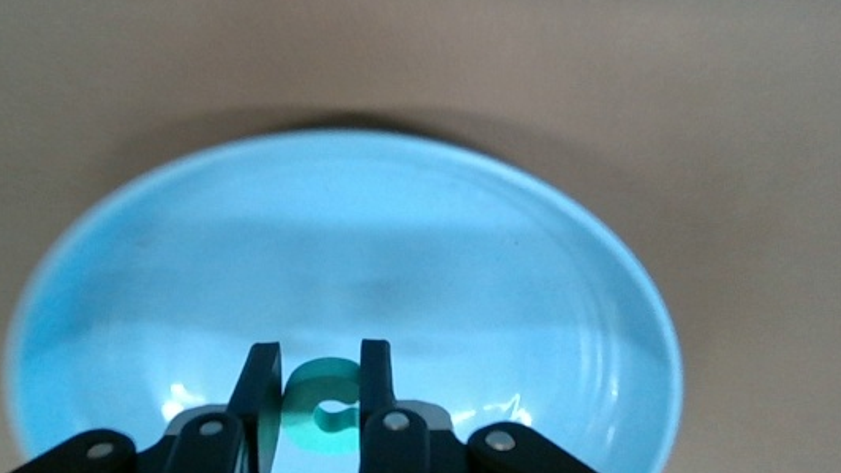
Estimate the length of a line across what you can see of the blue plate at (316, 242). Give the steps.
Real size ≈ 17.6 cm
Opposite edges: (33, 281), (673, 325)
Size in the image = √((673 - 33)² + (325 - 281)²) = 642 px
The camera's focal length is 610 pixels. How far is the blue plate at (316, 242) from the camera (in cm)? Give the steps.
Depth = focal length · real size / size in the image = 610 · 17.6 / 642 = 16.7 cm
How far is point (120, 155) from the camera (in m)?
0.17
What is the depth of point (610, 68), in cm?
16.4
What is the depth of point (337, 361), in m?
0.16
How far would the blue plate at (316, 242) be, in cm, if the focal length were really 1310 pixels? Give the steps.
Depth = focal length · real size / size in the image = 1310 · 17.6 / 642 = 35.9 cm
